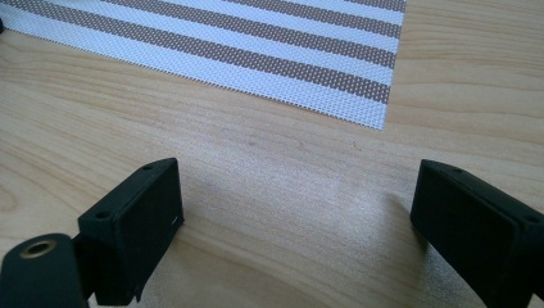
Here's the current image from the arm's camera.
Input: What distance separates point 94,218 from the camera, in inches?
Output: ~2 in
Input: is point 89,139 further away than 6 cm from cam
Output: yes
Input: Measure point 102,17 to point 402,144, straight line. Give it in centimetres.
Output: ~17 cm
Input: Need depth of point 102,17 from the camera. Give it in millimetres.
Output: ~158 mm
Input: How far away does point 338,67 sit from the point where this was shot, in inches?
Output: ~5 in
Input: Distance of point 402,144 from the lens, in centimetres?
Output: ~12 cm
